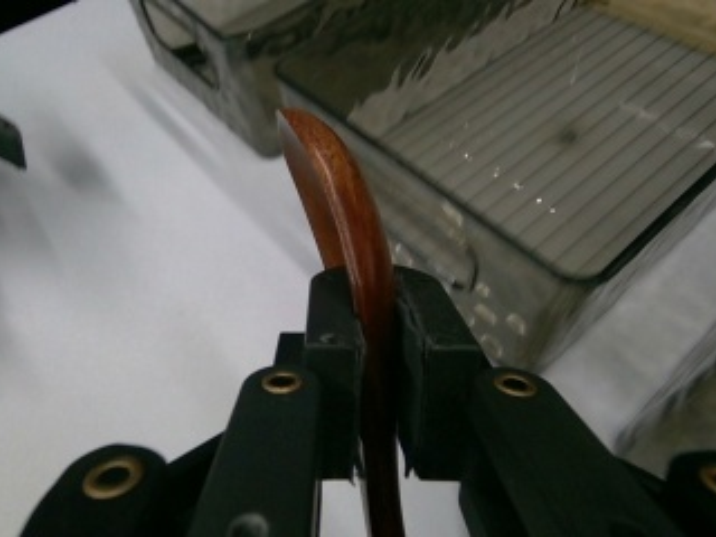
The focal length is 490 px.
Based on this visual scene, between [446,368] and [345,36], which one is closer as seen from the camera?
[446,368]

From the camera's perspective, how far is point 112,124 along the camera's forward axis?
0.315 m

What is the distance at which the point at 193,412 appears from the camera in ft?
0.659

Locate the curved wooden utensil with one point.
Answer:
(334, 202)

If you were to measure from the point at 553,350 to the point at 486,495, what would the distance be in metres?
0.134

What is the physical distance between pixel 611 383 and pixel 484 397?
0.155 m

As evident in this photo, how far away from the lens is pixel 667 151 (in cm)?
26.1

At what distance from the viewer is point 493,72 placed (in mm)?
309

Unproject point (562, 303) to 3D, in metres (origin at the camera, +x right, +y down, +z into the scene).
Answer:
(0.060, 0.010, 0.147)

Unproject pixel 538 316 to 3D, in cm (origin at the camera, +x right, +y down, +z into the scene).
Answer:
(5.7, 1.5, 16.1)

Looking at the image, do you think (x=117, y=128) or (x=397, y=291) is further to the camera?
(x=117, y=128)

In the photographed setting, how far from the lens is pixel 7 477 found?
0.627 feet

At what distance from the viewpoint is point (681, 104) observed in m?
0.280

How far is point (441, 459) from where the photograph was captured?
0.073 meters

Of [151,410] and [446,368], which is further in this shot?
[151,410]

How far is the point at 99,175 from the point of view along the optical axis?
28.8 cm

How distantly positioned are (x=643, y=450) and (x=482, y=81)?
0.225 meters

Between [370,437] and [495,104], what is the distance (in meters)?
0.255
